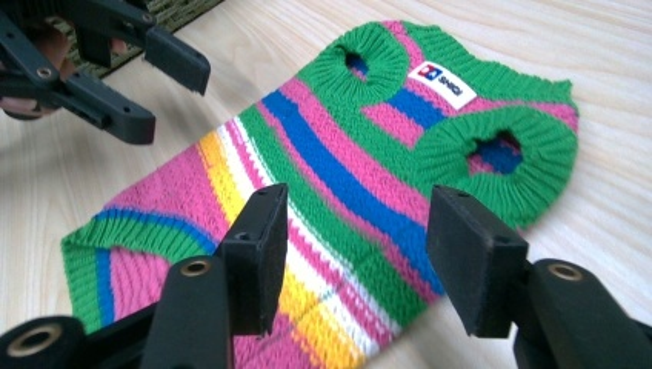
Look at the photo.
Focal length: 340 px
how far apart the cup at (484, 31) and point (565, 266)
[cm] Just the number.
Cup not found
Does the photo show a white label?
Yes
